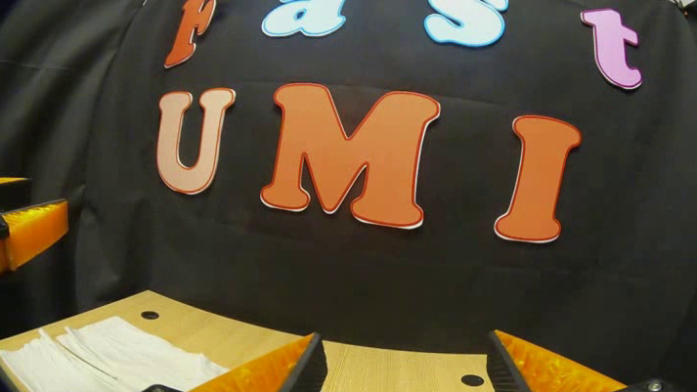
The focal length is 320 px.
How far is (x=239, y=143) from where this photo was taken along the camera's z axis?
2.229ft

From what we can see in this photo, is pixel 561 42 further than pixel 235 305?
No

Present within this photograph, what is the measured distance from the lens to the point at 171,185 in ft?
2.36

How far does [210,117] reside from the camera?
68.6 centimetres

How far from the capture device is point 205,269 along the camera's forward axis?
72.6 cm

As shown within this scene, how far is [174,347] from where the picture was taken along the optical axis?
0.53 m

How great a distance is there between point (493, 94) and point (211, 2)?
816mm

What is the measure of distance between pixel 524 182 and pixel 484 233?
0.15 meters

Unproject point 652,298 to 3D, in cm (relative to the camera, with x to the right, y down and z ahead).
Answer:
(75.7, 30.2, 46.9)

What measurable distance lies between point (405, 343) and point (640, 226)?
0.66 m

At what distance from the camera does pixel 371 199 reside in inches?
24.63

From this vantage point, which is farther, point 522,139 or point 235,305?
point 235,305

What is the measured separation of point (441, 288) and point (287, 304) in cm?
36.0

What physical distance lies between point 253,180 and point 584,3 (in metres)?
0.97

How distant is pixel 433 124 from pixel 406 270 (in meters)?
0.34

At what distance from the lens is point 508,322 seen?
0.59m

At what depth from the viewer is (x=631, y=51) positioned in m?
0.46

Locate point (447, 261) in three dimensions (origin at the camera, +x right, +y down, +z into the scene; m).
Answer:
(0.201, 0.155, 0.609)

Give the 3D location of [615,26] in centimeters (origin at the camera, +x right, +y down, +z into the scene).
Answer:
(64.3, -50.9, 45.9)

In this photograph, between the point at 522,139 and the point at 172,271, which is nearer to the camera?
the point at 522,139

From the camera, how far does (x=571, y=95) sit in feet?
1.71
